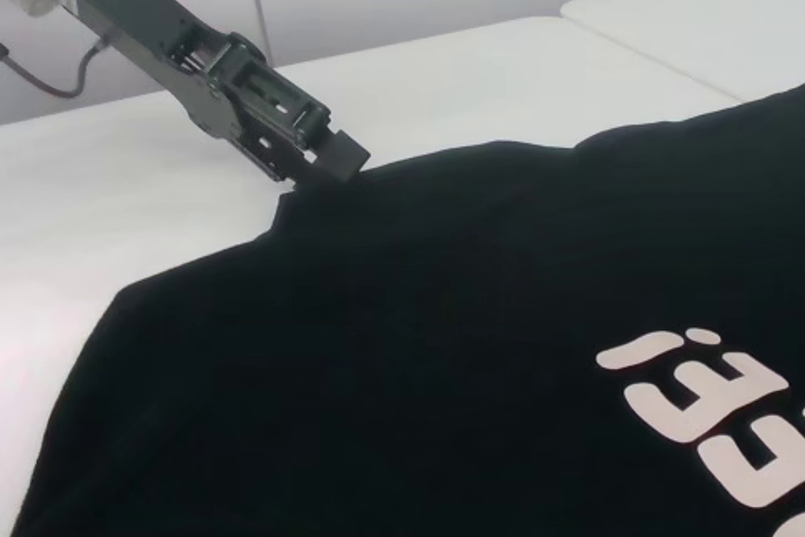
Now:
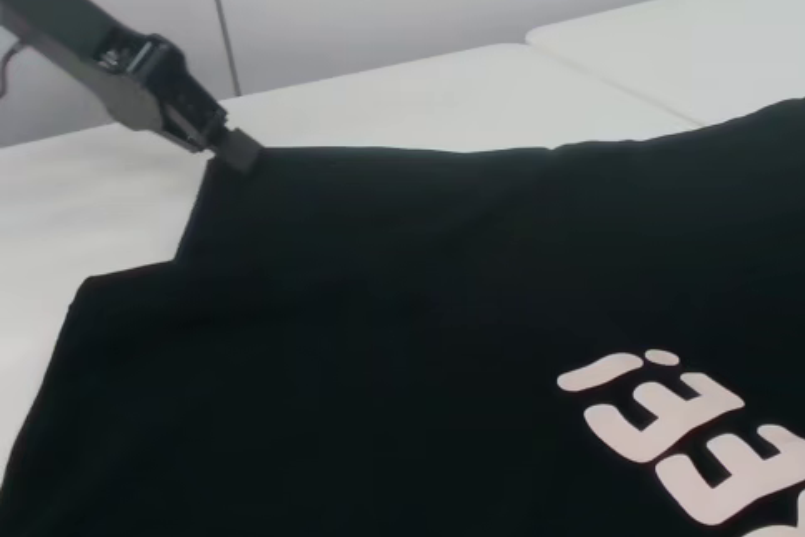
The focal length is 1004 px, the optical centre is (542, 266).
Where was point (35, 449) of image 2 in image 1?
[74, 420]
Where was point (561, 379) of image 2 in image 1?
[600, 357]
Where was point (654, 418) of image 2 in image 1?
[696, 397]
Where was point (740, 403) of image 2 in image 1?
[785, 384]
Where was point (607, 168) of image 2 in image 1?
[646, 144]
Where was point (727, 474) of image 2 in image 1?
[772, 456]
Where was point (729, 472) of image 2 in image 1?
[773, 455]
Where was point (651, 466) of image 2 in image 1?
[693, 446]
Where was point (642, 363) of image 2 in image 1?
[683, 341]
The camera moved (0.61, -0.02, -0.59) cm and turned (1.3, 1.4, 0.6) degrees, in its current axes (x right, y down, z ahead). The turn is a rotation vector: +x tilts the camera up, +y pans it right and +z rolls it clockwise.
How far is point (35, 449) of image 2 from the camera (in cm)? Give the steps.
Same point in image 1: (74, 420)
Lens distortion: small
Without the rotation = (74, 420) rotated by (-1.3, -1.4, -0.6) degrees = (44, 450)
Parallax in x = 44 − 35 = 9 px, too small to triangulate
Depth by eye ≈ 36.7 cm
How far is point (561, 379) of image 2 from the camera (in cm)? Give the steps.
Same point in image 1: (600, 357)
Lens distortion: small
Without the rotation = (600, 357) rotated by (-1.3, -1.4, -0.6) degrees = (577, 379)
Parallax in x = 577 − 561 = 16 px
Pixels from centre = 577 − 542 = 35 px
Depth = (focal length × move right − pixels from centre × move ahead) / parallax = (1004 × 0.61 − 35 × (-0.59)) / 16 = (612.44 − (-20.65)) / 16 = 633.09 / 16 = 39.6 cm
